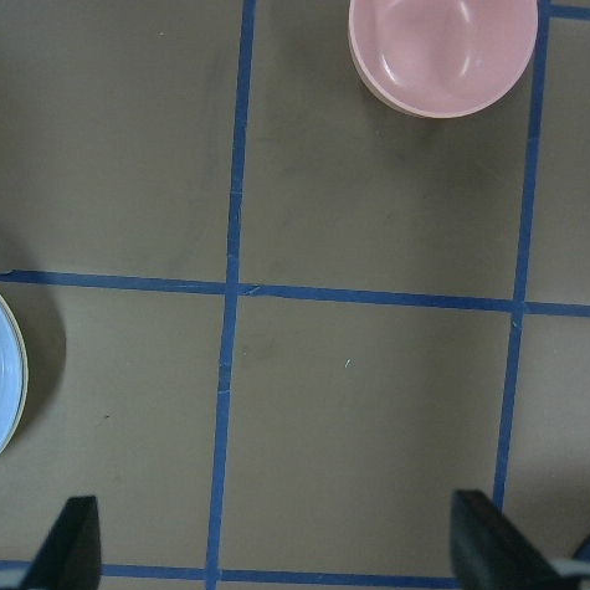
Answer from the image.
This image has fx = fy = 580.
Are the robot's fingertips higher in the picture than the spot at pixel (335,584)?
yes
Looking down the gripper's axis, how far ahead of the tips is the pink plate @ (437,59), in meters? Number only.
0.323
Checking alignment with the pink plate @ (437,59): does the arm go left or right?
right
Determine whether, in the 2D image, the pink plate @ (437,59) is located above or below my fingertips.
above
